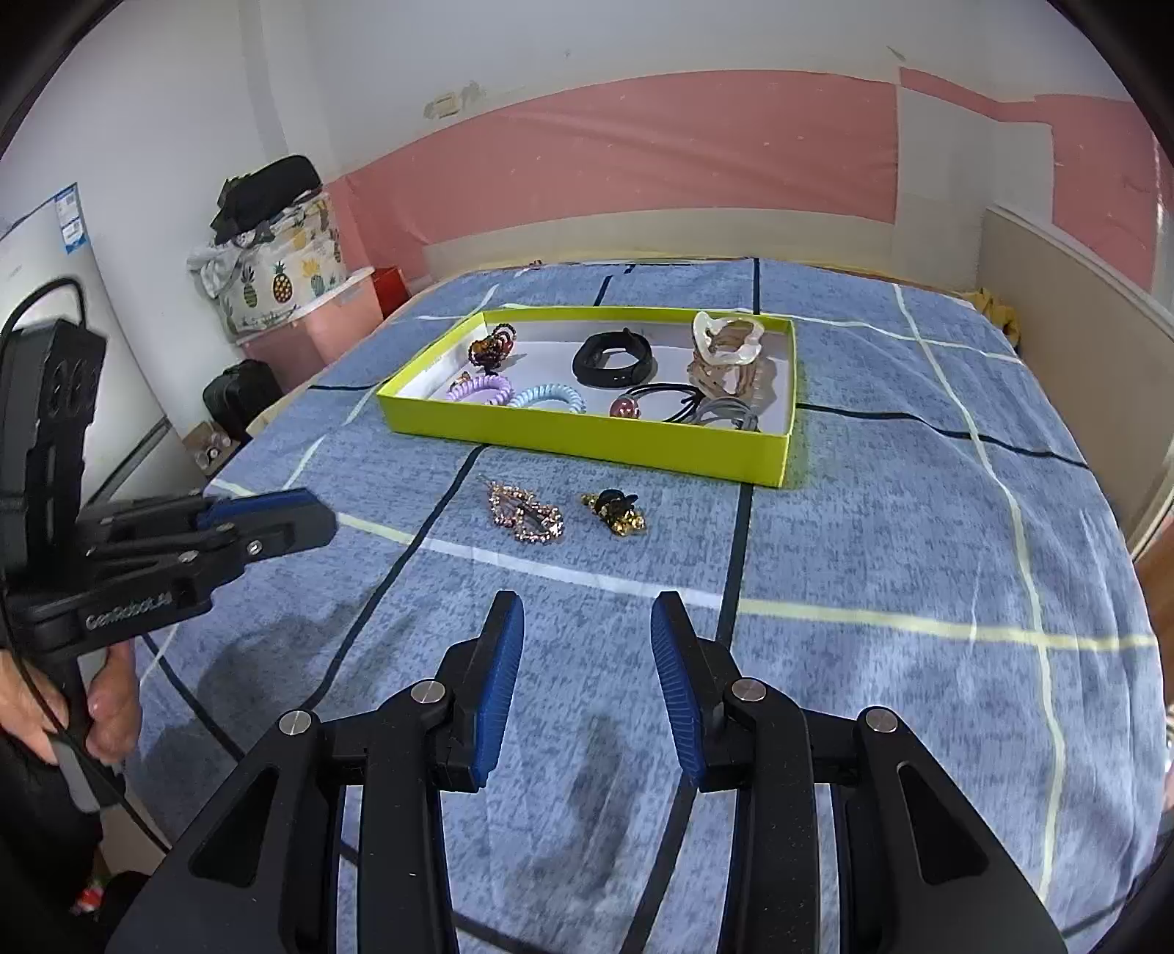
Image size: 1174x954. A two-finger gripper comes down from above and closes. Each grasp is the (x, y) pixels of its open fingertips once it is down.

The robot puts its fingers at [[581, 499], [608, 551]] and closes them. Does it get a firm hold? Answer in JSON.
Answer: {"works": false, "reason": "slips"}

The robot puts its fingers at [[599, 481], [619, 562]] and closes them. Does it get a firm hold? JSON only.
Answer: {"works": true}

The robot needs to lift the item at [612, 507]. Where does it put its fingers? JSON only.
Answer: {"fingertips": [[587, 522], [646, 495]]}

